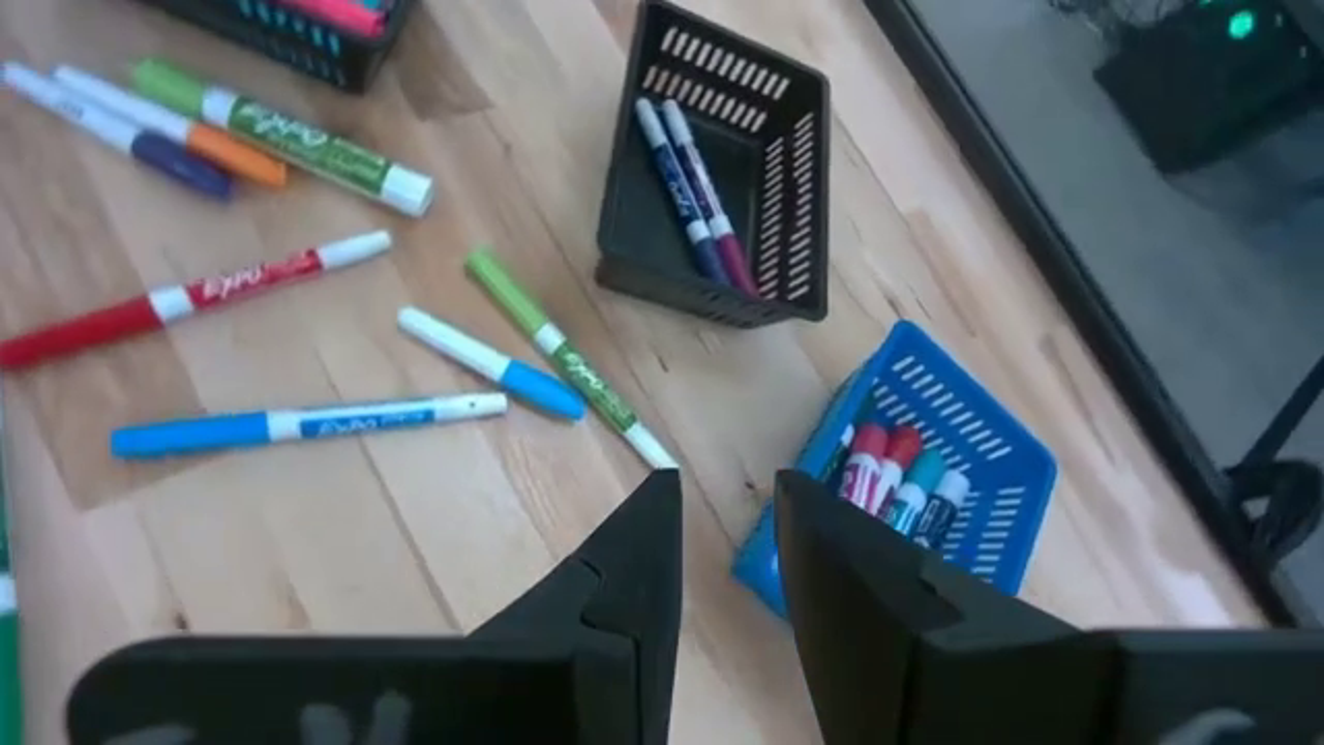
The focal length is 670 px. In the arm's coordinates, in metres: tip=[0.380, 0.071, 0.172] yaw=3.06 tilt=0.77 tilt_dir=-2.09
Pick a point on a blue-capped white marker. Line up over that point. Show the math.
Blue-capped white marker: at (530, 383)
Going straight down, the gripper lands at: (514, 559)
Offset right in the image ≈ 0.000 m
Offset up in the image ≈ 0.073 m
Image right, in the arm's axes = (cos(yaw), sin(yaw)) = (cos(3.06), sin(3.06)) = (-0.997, 0.082)
Image up, in the arm's axes = (-sin(yaw), cos(yaw)) = (-0.082, -0.997)
Move = offset right · image right + offset up · image up = 0.000 · (-0.997, 0.082) + 0.073 · (-0.082, -0.997) = (-0.006, -0.073) m
Goal = tip + move = (0.380, 0.071) + (-0.006, -0.073) = (0.374, -0.002) m
Length of the move = √((-0.006)² + (-0.073)²) = 0.073 m
Already lined up (within 0.02 m)? 0.073 ≥ 0.02, so no
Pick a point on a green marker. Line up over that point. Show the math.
Green marker: at (319, 152)
Going straight down, the gripper lands at: (514, 559)
Offset right in the image ≈ -0.098 m
Offset up in the image ≈ 0.163 m
Image right, in the arm's axes = (cos(yaw), sin(yaw)) = (cos(3.06), sin(3.06)) = (-0.997, 0.082)
Image up, in the arm's axes = (-sin(yaw), cos(yaw)) = (-0.082, -0.997)
Move = offset right · image right + offset up · image up = -0.098 · (-0.997, 0.082) + 0.163 · (-0.082, -0.997) = (0.084, -0.171) m
Goal = tip + move = (0.380, 0.071) + (0.084, -0.171) = (0.464, -0.100) m
Length of the move = √(0.084² + (-0.171)²) = 0.191 m
Already lined up (within 0.02 m)? 0.191 ≥ 0.02, so no
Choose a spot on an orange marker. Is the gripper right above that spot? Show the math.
Orange marker: at (203, 141)
Going straight down, the gripper lands at: (514, 559)
Offset right in the image ≈ -0.139 m
Offset up in the image ≈ 0.158 m
Image right, in the arm's axes = (cos(yaw), sin(yaw)) = (cos(3.06), sin(3.06)) = (-0.997, 0.082)
Image up, in the arm's axes = (-sin(yaw), cos(yaw)) = (-0.082, -0.997)
Move = offset right · image right + offset up · image up = -0.139 · (-0.997, 0.082) + 0.158 · (-0.082, -0.997) = (0.126, -0.169) m
Goal = tip + move = (0.380, 0.071) + (0.126, -0.169) = (0.506, -0.098) m
Length of the move = √(0.126² + (-0.169)²) = 0.211 m
Lined up (within 0.02 m)? 0.211 ≥ 0.02, so no
